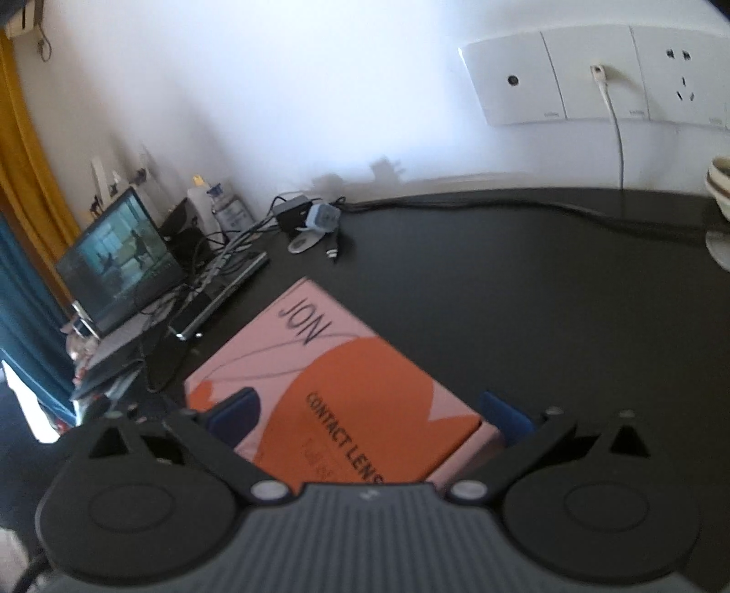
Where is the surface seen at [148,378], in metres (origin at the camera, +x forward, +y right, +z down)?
(0.390, -0.303, 0.096)

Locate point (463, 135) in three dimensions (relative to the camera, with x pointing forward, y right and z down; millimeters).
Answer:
(327, 106, -192)

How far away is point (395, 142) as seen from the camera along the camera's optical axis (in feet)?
1.262

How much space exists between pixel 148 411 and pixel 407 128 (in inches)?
18.08

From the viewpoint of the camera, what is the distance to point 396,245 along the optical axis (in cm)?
33.8

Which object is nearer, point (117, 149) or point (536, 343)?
point (536, 343)

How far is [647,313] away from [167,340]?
21.93 inches

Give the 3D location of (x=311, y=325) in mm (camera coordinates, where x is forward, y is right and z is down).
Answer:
(174, -29, 8)

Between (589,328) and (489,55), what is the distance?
0.260 metres

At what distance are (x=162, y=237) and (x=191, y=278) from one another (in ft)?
0.372

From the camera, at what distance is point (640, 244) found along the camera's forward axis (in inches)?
7.55

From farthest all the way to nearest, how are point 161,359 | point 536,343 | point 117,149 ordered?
point 117,149
point 161,359
point 536,343

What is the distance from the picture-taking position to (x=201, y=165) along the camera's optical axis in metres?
0.673

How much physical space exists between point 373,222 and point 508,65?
0.239m

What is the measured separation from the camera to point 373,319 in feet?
0.891

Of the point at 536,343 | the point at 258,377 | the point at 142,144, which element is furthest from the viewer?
the point at 142,144

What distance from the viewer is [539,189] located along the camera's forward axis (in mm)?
297

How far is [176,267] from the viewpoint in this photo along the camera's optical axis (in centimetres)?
63.5

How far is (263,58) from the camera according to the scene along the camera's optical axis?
0.369 meters

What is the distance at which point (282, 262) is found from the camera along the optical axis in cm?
43.7

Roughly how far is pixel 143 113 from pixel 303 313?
882mm

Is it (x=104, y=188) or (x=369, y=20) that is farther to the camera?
(x=104, y=188)

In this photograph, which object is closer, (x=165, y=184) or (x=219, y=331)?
(x=219, y=331)
